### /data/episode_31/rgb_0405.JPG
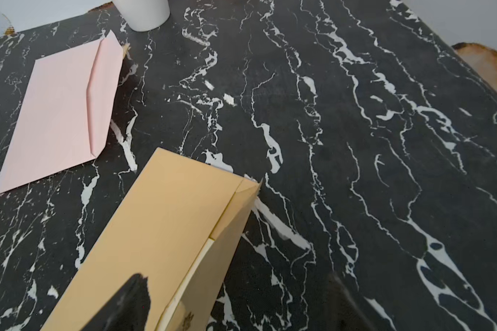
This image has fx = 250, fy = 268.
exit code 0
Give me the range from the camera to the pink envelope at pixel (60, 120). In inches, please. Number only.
11.5
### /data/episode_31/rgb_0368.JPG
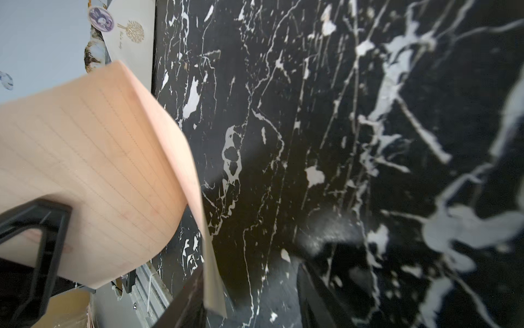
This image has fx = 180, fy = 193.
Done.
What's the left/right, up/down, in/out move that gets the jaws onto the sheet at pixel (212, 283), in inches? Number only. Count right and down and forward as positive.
[-0.9, +0.3, -0.1]
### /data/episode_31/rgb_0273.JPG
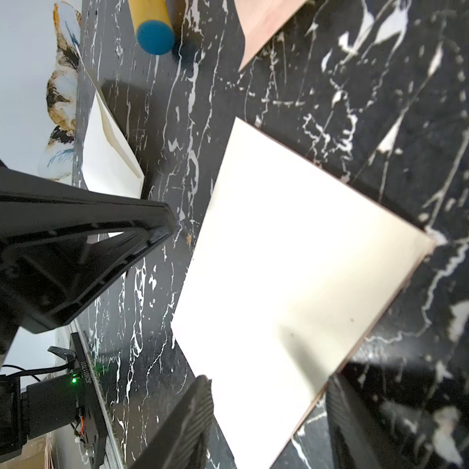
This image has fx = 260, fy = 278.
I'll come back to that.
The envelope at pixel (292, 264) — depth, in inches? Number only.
4.4
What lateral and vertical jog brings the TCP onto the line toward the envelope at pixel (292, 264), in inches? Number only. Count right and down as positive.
[+0.3, -1.1]
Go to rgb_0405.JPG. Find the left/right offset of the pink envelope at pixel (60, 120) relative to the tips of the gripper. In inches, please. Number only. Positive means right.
-8.4
